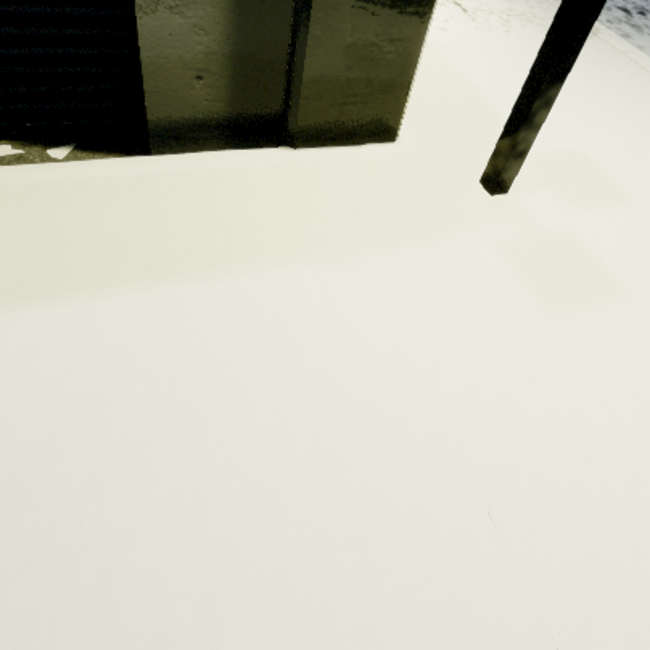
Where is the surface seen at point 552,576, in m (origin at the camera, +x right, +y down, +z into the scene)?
(0.98, 1.06, 2.37)

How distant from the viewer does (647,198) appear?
14.0 ft

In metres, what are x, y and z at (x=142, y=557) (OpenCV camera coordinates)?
(-0.70, 0.88, 2.18)

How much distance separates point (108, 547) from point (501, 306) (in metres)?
2.43

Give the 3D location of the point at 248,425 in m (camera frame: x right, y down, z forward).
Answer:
(-0.36, 0.46, 2.56)

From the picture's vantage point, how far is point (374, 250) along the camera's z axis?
337cm

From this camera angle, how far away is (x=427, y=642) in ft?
7.09

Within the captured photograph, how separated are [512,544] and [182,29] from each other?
135 inches

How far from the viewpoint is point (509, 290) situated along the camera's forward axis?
334 centimetres

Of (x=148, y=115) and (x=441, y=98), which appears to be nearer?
(x=148, y=115)

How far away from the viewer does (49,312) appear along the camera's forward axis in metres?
2.75

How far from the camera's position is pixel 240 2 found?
3071 mm

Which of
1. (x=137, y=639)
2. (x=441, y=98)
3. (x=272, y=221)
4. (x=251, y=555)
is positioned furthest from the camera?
(x=441, y=98)

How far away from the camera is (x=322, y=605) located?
219 cm

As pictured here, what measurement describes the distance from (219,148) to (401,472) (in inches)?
109

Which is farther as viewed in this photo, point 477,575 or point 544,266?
point 544,266

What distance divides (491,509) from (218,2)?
10.7ft

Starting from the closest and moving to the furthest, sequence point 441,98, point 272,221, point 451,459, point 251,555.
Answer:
point 251,555
point 451,459
point 272,221
point 441,98

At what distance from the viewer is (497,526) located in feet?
8.06

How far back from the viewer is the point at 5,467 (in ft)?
7.56

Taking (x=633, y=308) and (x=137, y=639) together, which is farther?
(x=633, y=308)

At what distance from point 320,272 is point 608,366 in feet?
5.97

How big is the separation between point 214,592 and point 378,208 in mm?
2505
